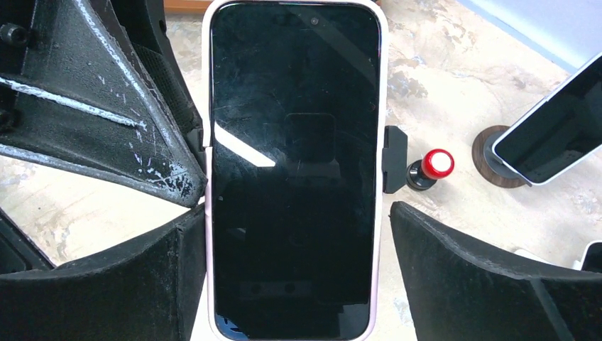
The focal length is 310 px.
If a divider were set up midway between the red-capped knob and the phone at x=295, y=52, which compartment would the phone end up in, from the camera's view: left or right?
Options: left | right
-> left
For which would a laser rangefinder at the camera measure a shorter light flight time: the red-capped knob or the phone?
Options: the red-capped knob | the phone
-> the phone
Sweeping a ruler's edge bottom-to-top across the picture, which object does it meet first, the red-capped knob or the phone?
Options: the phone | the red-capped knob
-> the red-capped knob
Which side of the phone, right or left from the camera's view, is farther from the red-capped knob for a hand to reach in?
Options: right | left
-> left
